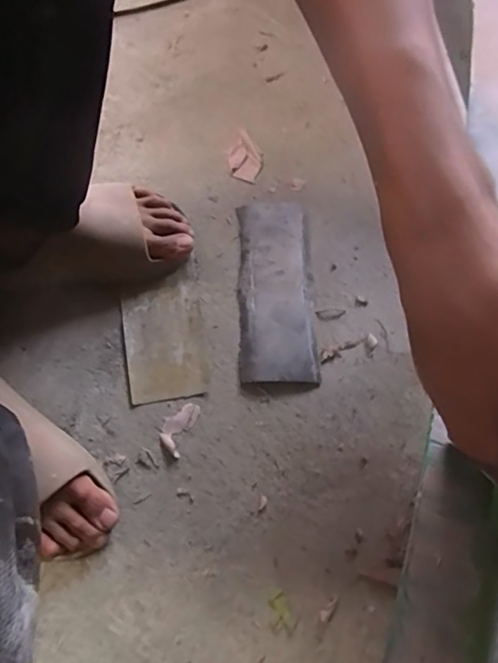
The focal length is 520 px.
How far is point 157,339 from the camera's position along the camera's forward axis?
1.959ft

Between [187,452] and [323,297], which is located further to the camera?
[323,297]

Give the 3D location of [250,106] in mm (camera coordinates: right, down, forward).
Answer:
(2, -316, 728)

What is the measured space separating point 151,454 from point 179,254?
0.230 metres

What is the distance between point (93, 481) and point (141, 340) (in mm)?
164

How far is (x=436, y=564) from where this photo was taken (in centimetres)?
25.7

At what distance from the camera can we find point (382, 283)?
63.4 centimetres

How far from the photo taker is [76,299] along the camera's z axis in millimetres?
614

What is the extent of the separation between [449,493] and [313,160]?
1.733 ft

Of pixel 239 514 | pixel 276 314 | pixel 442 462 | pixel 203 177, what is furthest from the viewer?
pixel 203 177

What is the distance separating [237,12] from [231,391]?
0.590 metres

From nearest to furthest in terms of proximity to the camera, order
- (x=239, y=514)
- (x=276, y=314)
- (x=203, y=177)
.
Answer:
(x=239, y=514) → (x=276, y=314) → (x=203, y=177)

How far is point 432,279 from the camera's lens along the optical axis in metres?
0.179

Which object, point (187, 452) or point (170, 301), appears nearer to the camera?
point (187, 452)

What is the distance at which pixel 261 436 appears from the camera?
566 millimetres

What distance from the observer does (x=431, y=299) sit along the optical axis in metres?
0.181

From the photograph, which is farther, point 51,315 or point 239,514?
point 51,315

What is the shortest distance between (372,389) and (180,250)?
274mm

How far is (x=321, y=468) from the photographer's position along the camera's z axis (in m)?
0.552

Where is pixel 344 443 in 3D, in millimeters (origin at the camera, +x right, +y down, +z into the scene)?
(104, 122, 562)

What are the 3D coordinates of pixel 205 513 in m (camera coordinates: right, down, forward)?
(-0.045, 0.189, 0.535)

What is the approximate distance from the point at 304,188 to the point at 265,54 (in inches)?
9.22

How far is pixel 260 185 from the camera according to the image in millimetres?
680
